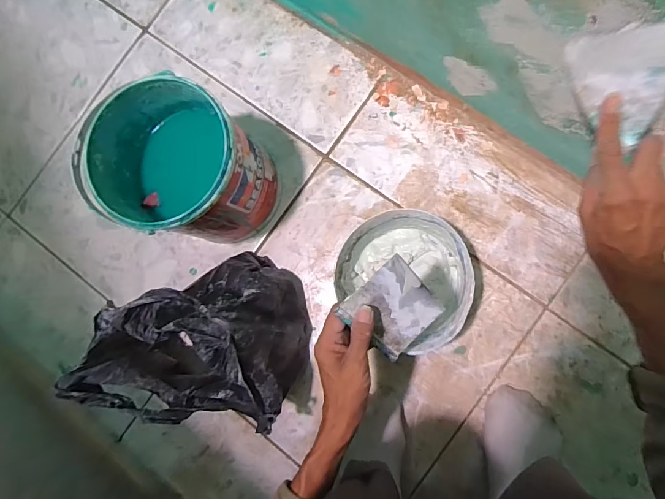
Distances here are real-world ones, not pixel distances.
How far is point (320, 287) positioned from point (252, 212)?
6.02 inches

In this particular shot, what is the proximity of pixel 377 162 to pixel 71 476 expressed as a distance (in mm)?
628

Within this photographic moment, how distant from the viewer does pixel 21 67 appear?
737mm

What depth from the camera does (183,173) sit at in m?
0.584

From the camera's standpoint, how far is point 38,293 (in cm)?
72.2

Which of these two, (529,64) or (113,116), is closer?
(529,64)

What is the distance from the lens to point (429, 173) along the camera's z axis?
582 mm

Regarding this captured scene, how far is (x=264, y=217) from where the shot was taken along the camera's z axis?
0.618 metres

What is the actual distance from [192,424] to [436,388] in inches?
15.10

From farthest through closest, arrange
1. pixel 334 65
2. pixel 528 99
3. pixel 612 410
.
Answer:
pixel 334 65 → pixel 612 410 → pixel 528 99

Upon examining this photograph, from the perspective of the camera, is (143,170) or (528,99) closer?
(528,99)

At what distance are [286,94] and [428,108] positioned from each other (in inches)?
9.15

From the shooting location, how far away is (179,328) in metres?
0.442

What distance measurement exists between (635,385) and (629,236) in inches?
5.31

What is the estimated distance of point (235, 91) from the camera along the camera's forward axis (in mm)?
667

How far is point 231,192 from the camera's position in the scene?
0.492m

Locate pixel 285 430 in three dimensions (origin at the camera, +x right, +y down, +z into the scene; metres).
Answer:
(-0.068, 0.277, 0.602)

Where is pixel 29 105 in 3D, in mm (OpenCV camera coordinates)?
(-525, -252, 733)

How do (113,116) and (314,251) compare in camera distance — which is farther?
(314,251)

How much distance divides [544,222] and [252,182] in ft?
1.380

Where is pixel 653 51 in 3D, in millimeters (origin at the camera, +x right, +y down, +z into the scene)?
(247, -152, 275)

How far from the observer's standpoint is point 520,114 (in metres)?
0.485

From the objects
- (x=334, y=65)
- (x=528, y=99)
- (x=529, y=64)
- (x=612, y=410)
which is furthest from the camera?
(x=334, y=65)
